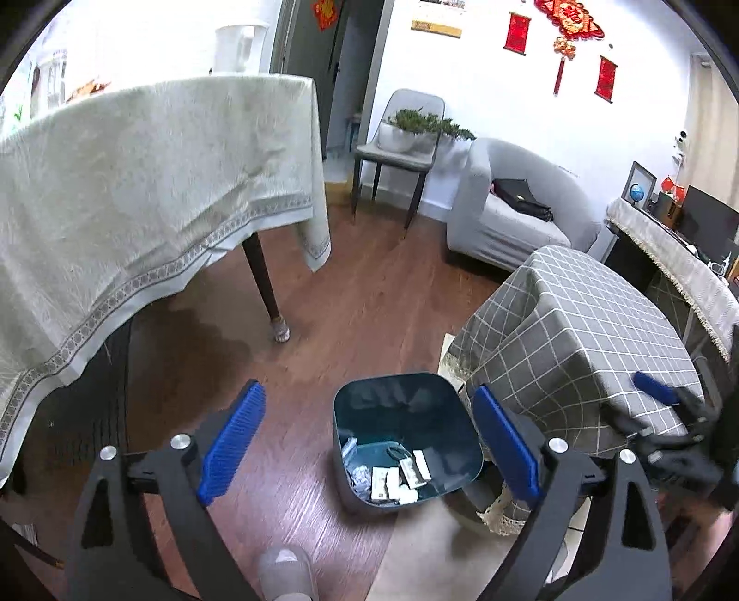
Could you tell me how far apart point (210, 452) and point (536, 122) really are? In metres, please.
1.960 metres

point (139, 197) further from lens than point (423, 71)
No

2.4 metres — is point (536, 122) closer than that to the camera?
Yes

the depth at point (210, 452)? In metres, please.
0.068 metres

